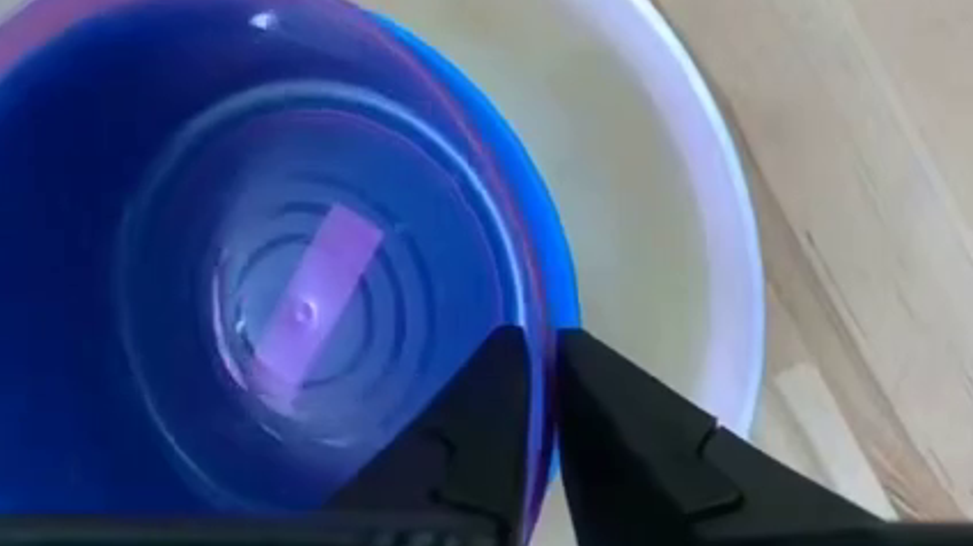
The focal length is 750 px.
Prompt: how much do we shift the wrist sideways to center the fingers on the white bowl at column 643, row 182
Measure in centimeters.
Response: right: 2.7 cm

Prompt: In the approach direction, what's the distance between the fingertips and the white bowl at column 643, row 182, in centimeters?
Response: 6.3 cm

